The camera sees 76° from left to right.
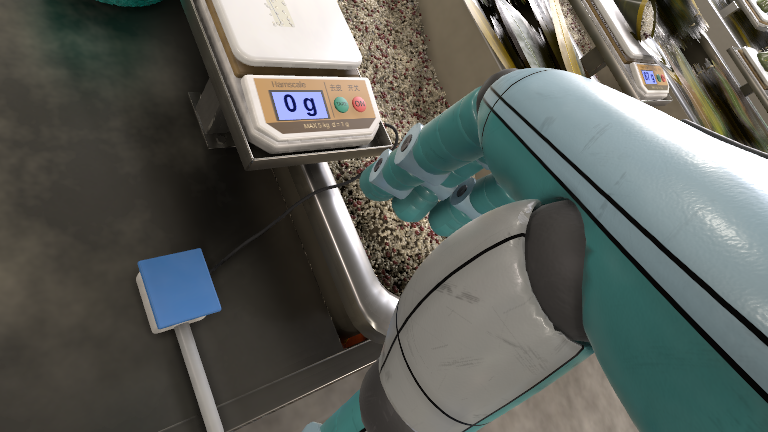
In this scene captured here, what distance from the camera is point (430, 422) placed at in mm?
105

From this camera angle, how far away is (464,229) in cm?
9.9

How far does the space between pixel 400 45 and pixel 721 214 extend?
930mm

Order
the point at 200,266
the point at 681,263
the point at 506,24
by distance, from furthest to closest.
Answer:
the point at 506,24 > the point at 200,266 > the point at 681,263

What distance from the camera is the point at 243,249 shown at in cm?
55.7

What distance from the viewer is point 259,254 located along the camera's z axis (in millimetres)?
565

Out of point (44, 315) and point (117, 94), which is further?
point (117, 94)

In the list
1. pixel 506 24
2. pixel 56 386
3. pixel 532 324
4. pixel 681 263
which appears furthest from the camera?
pixel 506 24

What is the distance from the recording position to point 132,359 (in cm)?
44.9

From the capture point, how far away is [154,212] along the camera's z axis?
0.518 meters

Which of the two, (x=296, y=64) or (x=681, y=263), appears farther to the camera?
(x=296, y=64)

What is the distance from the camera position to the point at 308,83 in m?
0.492

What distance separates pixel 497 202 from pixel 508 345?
13.5 cm

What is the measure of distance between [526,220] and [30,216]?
0.504 m

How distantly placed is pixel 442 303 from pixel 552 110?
48 millimetres

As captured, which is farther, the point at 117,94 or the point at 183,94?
the point at 183,94

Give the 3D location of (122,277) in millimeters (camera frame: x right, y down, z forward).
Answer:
(-252, 59, 474)

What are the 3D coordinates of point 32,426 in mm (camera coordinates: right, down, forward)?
(-279, 167, 391)

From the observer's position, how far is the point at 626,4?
3.299 feet

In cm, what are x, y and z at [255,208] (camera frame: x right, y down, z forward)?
(-15.3, -0.9, 58.8)

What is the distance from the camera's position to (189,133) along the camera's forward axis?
58.1 centimetres

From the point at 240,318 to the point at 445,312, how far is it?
466mm

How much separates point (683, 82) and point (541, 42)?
0.709m
